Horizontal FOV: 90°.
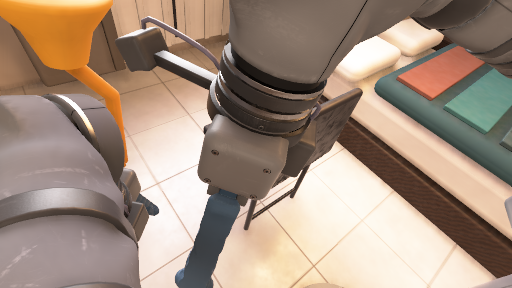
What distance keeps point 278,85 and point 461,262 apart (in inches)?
77.28

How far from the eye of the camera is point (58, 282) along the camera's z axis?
0.272 feet

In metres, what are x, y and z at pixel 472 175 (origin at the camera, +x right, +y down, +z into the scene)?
(1.162, 0.169, 1.377)

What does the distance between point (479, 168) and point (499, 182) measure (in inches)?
4.04

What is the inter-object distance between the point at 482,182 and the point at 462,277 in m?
0.559

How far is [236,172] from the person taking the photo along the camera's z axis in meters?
0.147

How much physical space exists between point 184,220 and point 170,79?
131.2 centimetres

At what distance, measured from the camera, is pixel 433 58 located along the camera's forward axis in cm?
177.0

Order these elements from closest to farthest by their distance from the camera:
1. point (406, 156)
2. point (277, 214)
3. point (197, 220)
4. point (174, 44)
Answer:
point (197, 220) < point (277, 214) < point (406, 156) < point (174, 44)

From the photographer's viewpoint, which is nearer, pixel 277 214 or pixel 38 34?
pixel 38 34

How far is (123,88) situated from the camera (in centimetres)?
205.5

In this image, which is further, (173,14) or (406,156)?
(173,14)

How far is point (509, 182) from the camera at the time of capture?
4.121 ft

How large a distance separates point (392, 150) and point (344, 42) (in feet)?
6.037

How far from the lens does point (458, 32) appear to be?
1.140 feet

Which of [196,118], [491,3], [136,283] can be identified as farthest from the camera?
[196,118]

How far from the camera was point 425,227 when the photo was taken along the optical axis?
1.627m

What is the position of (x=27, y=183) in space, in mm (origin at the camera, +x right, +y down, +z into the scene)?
(-102, 18, 115)

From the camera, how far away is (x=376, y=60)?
66.39 inches

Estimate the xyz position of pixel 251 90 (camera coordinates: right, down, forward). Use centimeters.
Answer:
(-0.2, -2.7, 13.0)

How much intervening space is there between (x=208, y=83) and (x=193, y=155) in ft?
5.269

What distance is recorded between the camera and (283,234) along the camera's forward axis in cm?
145.5
